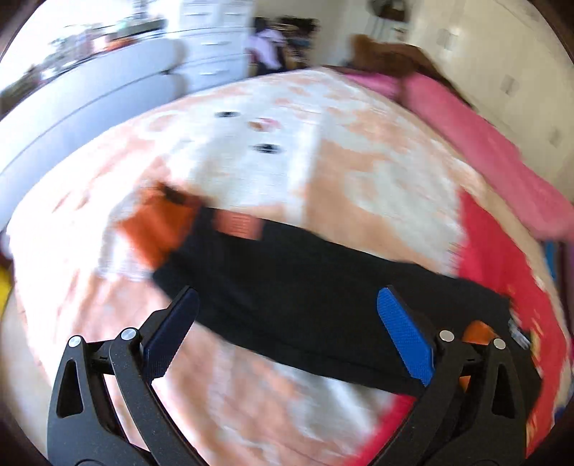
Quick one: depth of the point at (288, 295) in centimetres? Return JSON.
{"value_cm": 18.0}

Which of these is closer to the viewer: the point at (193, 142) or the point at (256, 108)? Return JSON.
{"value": "point at (193, 142)"}

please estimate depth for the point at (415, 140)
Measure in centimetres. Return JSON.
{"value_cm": 47.1}

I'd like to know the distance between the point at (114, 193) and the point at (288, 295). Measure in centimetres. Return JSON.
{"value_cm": 24.4}

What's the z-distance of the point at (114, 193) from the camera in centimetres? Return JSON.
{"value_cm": 21.4}

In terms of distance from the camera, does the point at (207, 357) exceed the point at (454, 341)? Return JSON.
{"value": true}

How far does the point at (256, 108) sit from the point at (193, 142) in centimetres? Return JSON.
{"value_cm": 16.2}

